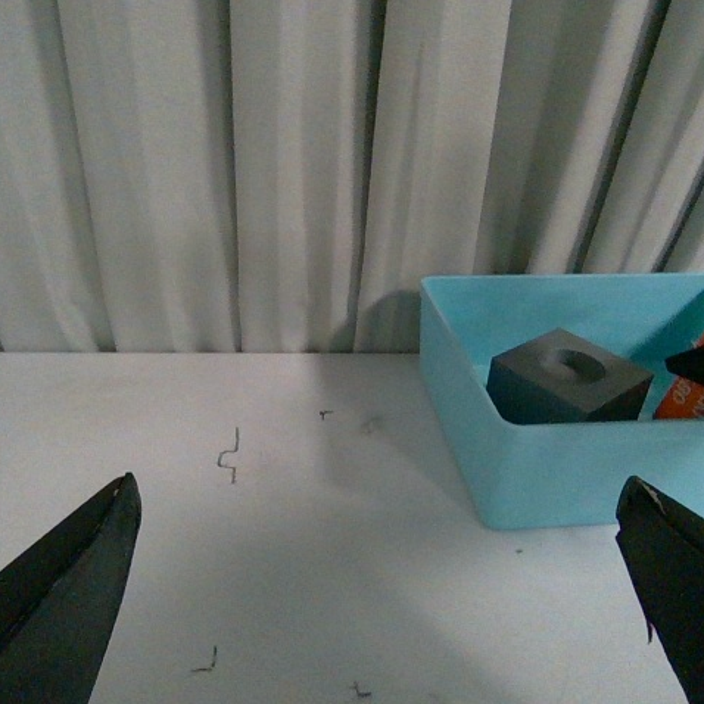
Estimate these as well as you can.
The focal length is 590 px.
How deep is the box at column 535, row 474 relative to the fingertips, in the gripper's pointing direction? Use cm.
22.1 cm
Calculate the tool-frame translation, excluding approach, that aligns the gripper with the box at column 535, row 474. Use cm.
right by 13.9 cm and down by 19.2 cm
